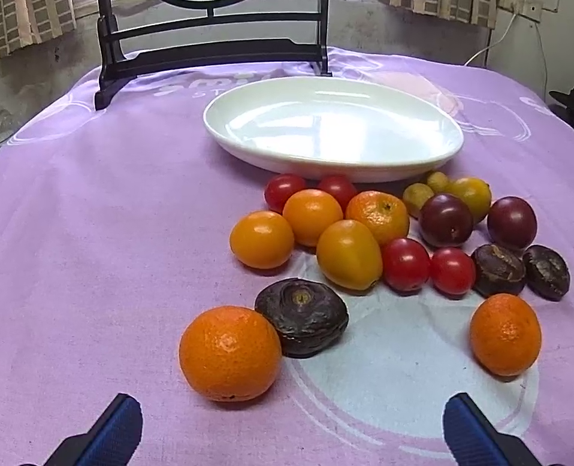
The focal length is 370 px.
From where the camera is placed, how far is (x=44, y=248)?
24.2 centimetres

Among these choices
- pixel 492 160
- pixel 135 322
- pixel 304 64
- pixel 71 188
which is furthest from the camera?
pixel 304 64

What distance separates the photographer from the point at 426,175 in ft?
0.93

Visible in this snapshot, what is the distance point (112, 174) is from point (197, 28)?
37.27 inches

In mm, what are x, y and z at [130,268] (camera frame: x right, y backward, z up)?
(-102, -226, -21)

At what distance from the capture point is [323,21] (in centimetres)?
49.2

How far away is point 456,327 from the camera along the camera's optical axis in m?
0.19

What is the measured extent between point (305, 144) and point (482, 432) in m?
0.31

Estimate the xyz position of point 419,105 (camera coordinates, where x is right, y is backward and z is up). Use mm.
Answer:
(153, -398, 156)

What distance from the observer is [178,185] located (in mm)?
300

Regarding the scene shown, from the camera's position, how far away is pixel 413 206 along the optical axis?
0.864 feet

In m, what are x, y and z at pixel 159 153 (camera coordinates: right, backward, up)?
(-0.126, -0.347, 0.082)

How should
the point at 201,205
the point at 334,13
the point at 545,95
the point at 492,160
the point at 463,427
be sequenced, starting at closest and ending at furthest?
1. the point at 463,427
2. the point at 201,205
3. the point at 492,160
4. the point at 334,13
5. the point at 545,95

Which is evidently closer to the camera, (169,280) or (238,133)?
(169,280)

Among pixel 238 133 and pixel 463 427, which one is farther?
pixel 238 133

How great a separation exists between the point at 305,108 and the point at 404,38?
2.948ft

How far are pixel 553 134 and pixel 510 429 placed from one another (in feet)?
1.59

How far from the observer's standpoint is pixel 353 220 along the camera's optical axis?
211 mm

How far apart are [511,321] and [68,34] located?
1397 millimetres

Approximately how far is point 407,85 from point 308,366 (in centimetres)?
47.5

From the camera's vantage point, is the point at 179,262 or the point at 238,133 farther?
the point at 238,133

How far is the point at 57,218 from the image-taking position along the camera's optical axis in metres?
0.27

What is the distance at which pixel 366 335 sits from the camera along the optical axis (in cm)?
18.7
